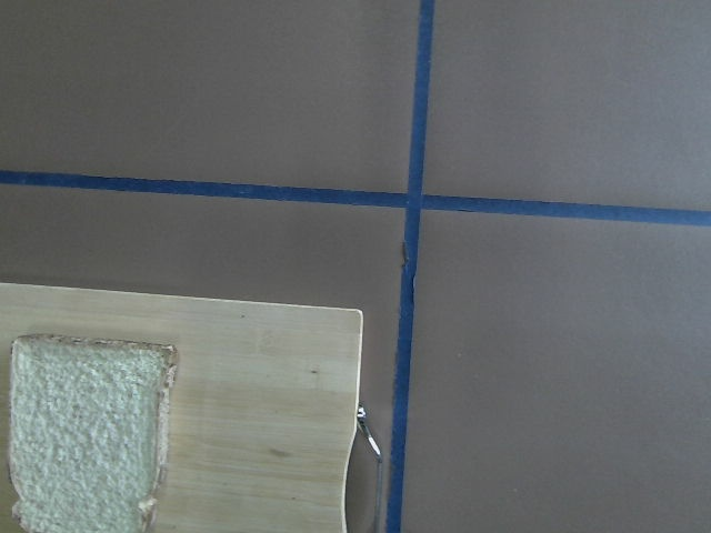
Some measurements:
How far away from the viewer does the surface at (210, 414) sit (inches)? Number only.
13.8
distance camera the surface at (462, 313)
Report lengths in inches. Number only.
14.1
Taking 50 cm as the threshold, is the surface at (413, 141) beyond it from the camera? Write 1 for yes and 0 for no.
0
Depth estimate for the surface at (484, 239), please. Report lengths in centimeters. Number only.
35.9
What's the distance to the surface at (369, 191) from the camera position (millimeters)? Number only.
366
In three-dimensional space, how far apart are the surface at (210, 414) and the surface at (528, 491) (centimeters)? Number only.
22.2
